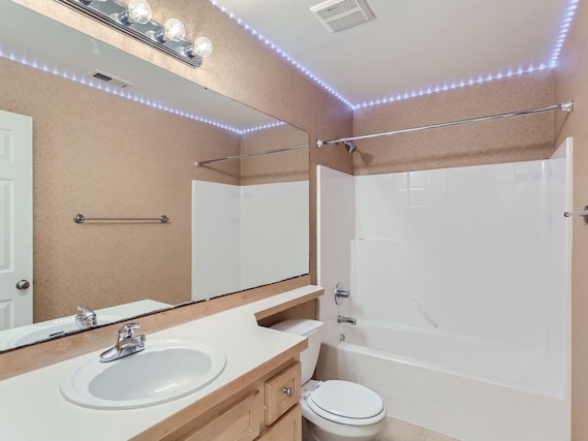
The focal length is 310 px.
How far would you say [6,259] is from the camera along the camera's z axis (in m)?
0.91

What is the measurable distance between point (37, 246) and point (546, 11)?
2.56 meters

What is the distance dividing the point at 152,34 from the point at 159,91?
22 centimetres

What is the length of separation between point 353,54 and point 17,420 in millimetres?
2343

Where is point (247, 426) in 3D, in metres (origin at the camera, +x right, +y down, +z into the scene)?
(-0.15, 0.65, 0.98)

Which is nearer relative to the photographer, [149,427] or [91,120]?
[149,427]

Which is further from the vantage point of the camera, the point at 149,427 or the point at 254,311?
the point at 254,311

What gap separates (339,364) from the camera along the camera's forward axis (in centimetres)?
229

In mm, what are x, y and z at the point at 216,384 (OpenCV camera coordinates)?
(-219, 461, 864)

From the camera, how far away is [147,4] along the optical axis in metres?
1.16

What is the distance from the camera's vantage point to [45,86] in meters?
0.99

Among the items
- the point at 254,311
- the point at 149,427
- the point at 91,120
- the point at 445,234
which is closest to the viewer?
the point at 149,427

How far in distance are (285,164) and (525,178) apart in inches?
71.4

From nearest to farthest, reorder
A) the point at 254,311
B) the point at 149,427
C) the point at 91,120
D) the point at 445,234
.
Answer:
the point at 149,427 → the point at 91,120 → the point at 254,311 → the point at 445,234

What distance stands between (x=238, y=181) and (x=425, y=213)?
174 cm

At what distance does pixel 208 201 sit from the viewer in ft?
5.40

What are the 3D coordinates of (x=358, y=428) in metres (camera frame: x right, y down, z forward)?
(0.30, 0.99, 1.50)

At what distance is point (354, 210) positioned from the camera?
3028 millimetres

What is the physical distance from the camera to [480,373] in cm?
198

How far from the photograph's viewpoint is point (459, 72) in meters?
2.41

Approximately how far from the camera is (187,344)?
114cm

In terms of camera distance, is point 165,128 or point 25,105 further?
point 165,128

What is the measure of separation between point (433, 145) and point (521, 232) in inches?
37.5
